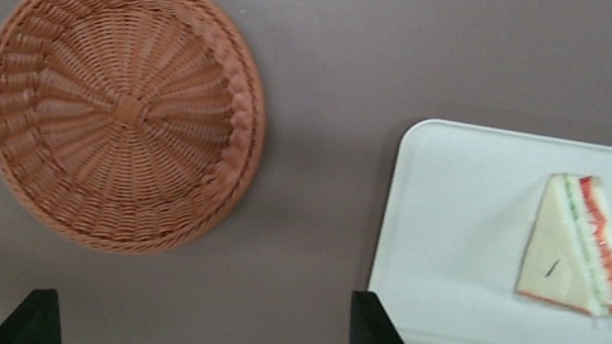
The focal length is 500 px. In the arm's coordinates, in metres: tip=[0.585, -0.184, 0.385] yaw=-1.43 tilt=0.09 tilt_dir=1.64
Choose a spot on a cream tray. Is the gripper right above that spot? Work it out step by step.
Cream tray: pixel (445, 235)
Where the gripper would land: (261, 138)
Gap right in the image ≈ 0.199 m
Gap up in the image ≈ -0.117 m
Image right, in the arm's axes = (cos(yaw), sin(yaw)) = (cos(-1.43), sin(-1.43)) = (0.140, -0.990)
Image up, in the arm's axes = (-sin(yaw), cos(yaw)) = (0.990, 0.140)
Move = gap right × image right + gap up × image up = 0.199 × (0.140, -0.990) + (-0.117) × (0.990, 0.140) = (-0.088, -0.213) m
New position = tip + move = (0.585, -0.184) + (-0.088, -0.213) = (0.497, -0.397) m
Length of the move = √((-0.088)² + (-0.213)²) = 0.230 m
Lined up (within 0.02 m)? 0.230 ≥ 0.02, so no
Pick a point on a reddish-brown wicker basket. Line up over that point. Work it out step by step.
Reddish-brown wicker basket: pixel (124, 110)
Where the gripper would land: (261, 138)
Gap right in the image ≈ -0.150 m
Gap up in the image ≈ 0.024 m
Image right, in the arm's axes = (cos(yaw), sin(yaw)) = (cos(-1.43), sin(-1.43)) = (0.140, -0.990)
Image up, in the arm's axes = (-sin(yaw), cos(yaw)) = (0.990, 0.140)
Move = gap right × image right + gap up × image up = -0.150 × (0.140, -0.990) + 0.024 × (0.990, 0.140) = (0.003, 0.152) m
New position = tip + move = (0.585, -0.184) + (0.003, 0.152) = (0.588, -0.032) m
Length of the move = √(0.003² + 0.152²) = 0.152 m
Lined up before moving (within 0.02 m)? 0.152 ≥ 0.02, so no
